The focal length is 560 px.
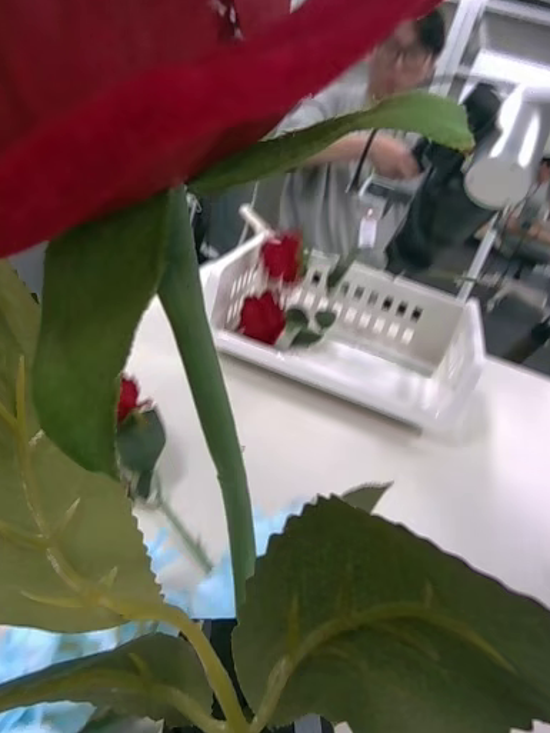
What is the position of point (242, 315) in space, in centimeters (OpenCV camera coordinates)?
(-4.7, -7.3, 79.1)

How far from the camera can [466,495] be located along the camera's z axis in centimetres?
64.8

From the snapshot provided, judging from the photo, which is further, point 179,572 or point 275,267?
point 275,267

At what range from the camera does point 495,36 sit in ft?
15.926

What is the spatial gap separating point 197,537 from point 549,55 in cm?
564.2

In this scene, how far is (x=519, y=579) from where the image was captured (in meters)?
0.552

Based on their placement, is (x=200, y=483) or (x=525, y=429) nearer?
(x=200, y=483)

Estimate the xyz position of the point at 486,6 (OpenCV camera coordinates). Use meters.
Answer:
(1.829, -3.122, 4.812)

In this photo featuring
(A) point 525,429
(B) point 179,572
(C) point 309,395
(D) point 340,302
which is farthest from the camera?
(D) point 340,302

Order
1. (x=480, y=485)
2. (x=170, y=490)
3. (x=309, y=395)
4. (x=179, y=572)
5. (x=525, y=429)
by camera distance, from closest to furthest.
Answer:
(x=179, y=572)
(x=170, y=490)
(x=480, y=485)
(x=309, y=395)
(x=525, y=429)

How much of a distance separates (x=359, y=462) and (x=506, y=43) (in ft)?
17.875

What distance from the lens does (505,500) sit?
0.658 metres

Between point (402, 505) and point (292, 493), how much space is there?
0.123 meters

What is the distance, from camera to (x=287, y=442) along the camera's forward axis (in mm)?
643

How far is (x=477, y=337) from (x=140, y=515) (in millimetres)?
509

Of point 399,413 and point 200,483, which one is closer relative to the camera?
point 200,483

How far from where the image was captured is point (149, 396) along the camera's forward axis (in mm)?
647

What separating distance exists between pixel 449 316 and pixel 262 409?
0.389 meters

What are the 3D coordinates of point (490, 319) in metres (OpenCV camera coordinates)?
(1.330, -0.292, 3.500)

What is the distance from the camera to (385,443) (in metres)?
0.694

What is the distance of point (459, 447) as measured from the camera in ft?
2.409

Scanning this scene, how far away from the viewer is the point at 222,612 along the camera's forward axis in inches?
14.41

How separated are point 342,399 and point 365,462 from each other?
12.8cm
